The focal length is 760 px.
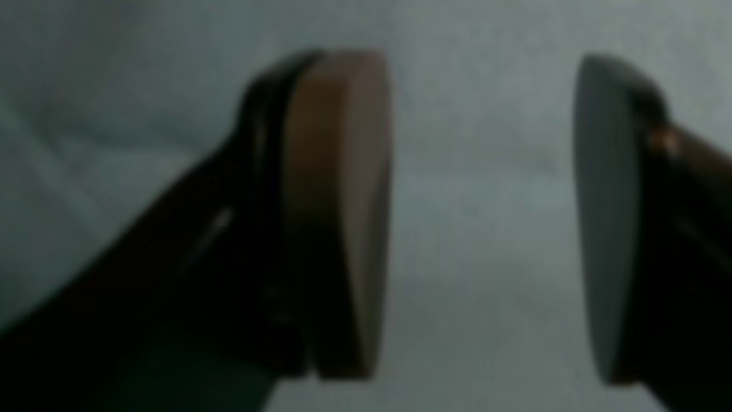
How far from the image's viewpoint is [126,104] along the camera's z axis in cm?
18.4

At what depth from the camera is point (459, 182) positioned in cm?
20.3

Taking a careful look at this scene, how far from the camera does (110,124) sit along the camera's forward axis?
18.3cm

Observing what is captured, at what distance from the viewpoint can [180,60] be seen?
187mm

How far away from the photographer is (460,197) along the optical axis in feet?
0.667

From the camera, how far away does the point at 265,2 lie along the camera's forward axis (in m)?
0.193

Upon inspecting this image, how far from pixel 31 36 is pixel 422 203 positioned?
9.9 cm

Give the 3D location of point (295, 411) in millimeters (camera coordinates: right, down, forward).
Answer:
(-16, 49, 191)

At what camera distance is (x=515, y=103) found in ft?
0.683

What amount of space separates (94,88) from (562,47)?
123 millimetres

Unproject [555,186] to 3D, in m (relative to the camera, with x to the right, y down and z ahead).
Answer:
(0.054, -0.006, 0.210)

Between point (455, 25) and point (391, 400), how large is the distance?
0.100m

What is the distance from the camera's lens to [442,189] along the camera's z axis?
0.662ft

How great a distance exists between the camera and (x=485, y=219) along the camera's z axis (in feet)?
0.671

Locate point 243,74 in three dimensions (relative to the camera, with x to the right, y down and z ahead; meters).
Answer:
(-0.029, -0.033, 0.191)
